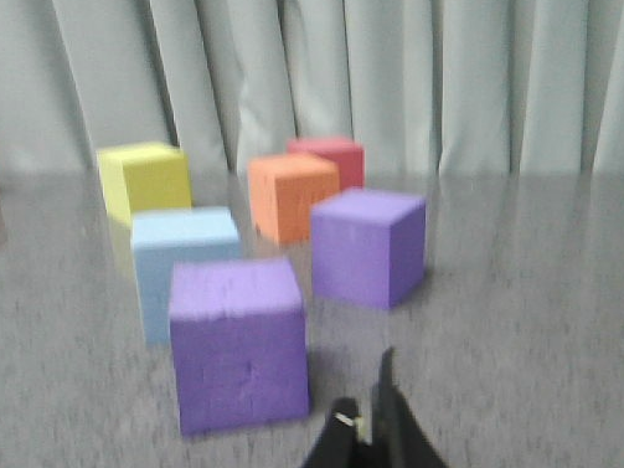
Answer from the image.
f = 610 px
### Can u tell how long the purple cube near 236,310 is
Measure in centimeters. Return JSON.
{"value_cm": 8.3}

### Planning a pinch grasp on the purple cube near 236,310: how wide is it? Measure in centimeters. Return JSON.
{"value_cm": 5.7}

### How far back from the lens is the purple cube near 236,310? Measure in centimeters. Return JSON.
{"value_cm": 26.5}

